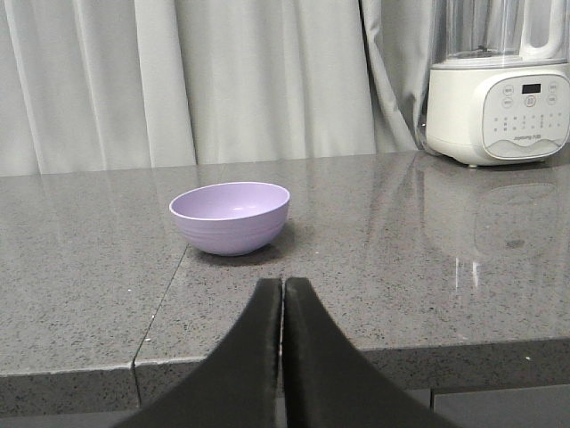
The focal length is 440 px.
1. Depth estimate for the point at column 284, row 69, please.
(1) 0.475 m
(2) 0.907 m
(2) 0.907 m
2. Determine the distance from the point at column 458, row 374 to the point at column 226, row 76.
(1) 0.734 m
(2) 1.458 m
(1) 0.734 m
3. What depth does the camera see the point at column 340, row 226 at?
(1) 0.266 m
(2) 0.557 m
(2) 0.557 m
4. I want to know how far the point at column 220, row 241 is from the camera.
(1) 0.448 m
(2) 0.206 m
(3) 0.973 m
(1) 0.448 m
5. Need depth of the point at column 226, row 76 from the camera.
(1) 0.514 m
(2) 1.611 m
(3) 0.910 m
(3) 0.910 m
